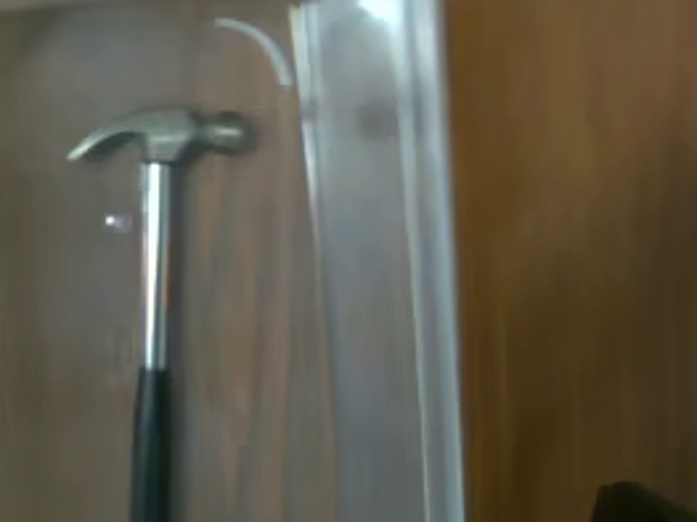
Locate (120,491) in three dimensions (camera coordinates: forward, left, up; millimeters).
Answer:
(350, 95, -96)

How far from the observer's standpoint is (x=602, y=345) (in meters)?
0.412

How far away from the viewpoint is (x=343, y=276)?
0.369 metres

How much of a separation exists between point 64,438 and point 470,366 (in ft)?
0.578

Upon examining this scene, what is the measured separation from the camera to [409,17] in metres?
0.356

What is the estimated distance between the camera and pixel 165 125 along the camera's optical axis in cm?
33.6

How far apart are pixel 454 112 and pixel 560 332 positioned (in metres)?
0.109

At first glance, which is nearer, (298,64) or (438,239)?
(298,64)

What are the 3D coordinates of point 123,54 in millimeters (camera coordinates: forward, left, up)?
(327, 88, 82)

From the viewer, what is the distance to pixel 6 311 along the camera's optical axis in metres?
0.325

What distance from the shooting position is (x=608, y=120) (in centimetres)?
39.8

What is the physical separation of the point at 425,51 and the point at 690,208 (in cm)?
14.8

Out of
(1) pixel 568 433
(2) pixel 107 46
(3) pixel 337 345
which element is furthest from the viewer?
(1) pixel 568 433

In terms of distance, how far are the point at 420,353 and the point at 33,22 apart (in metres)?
0.212

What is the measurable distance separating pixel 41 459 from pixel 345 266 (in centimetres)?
15.0

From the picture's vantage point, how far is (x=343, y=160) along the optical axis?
1.189ft

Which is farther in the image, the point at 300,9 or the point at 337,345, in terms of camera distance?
the point at 337,345

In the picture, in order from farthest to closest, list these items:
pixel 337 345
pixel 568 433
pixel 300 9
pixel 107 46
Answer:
pixel 568 433 > pixel 337 345 > pixel 300 9 > pixel 107 46

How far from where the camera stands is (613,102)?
0.398m

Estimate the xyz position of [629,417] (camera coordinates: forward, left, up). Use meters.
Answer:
(0.421, -0.122, -0.070)

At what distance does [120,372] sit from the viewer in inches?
13.51

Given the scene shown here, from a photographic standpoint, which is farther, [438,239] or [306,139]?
[438,239]

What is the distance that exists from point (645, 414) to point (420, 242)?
13.5cm
